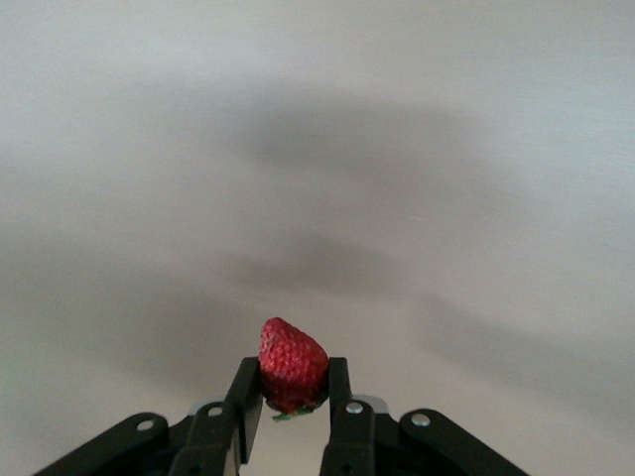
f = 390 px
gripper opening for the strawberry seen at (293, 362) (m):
0.026
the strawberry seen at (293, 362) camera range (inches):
5.5
